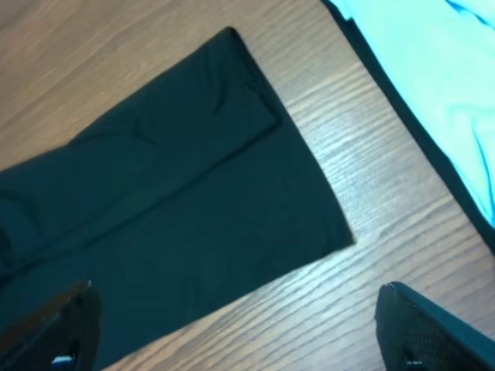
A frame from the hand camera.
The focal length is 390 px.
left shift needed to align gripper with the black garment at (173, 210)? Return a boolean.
true

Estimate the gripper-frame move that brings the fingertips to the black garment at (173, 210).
left by 0.078 m, down by 0.171 m, forward by 0.317 m

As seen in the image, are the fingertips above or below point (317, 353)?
above

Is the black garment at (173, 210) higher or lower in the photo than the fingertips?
higher

